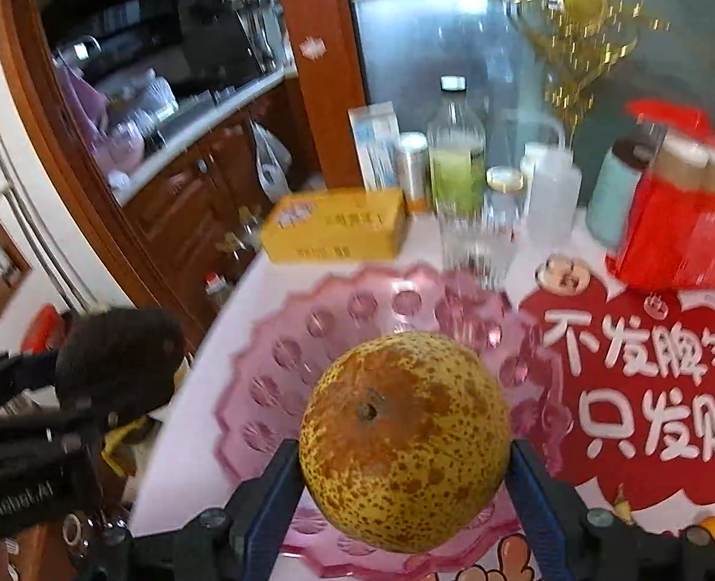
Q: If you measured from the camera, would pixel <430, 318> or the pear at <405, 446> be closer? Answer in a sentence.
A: Looking at pixel <430, 318> and the pear at <405, 446>, the camera sits closer to the pear at <405, 446>.
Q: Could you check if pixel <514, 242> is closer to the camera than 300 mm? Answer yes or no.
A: No.
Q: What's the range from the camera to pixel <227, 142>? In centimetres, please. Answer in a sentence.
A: From where the picture was taken, pixel <227, 142> is about 143.1 cm away.
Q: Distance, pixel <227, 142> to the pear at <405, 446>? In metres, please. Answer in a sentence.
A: Taking depth into account, pixel <227, 142> and the pear at <405, 446> are 1.623 m apart.
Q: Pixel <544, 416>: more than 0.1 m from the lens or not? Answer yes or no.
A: Yes.
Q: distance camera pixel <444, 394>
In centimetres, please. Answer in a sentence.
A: From where the picture was taken, pixel <444, 394> is about 8.8 cm away.
